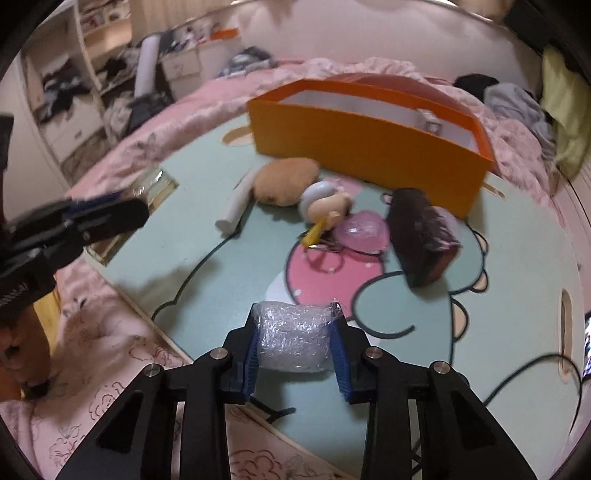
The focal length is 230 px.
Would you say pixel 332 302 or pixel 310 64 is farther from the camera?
pixel 310 64

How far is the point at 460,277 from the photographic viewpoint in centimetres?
13.2

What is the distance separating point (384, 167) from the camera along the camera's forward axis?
0.17 metres

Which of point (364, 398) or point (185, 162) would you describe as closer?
point (364, 398)

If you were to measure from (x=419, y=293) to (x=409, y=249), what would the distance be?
0.099ft

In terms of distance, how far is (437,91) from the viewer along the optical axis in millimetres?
239

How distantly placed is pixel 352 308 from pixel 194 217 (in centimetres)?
15.2

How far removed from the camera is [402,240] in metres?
0.13

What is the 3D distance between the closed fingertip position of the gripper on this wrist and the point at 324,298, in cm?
1.9

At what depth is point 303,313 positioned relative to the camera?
0.349 feet

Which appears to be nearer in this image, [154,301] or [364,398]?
[364,398]

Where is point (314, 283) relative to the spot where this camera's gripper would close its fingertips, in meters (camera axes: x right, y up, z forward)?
(0.011, 0.017, 0.012)

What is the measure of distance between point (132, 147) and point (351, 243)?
1.499 ft

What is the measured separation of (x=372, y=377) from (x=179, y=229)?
0.18 meters

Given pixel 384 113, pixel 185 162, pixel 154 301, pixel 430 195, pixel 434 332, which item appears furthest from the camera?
pixel 185 162

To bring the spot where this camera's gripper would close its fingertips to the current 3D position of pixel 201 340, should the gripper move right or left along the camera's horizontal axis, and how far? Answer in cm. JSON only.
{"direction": "left", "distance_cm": 5.8}

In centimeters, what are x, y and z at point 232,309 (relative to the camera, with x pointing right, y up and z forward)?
(-3.9, -3.5, 13.4)

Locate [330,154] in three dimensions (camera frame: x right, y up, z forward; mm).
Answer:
(33, 91, 198)

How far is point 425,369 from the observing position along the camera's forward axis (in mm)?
67

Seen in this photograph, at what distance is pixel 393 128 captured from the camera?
0.465ft

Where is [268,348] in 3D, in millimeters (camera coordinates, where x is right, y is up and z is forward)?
(-12, -44, 97)

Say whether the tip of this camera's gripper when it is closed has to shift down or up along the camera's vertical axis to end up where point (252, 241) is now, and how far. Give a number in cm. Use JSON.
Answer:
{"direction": "up", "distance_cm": 4.4}

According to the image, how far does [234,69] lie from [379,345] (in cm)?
155.7

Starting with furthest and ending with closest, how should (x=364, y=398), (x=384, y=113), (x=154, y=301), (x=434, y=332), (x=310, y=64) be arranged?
(x=310, y=64), (x=384, y=113), (x=154, y=301), (x=434, y=332), (x=364, y=398)

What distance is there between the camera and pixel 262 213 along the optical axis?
182 millimetres

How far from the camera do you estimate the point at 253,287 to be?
0.468ft
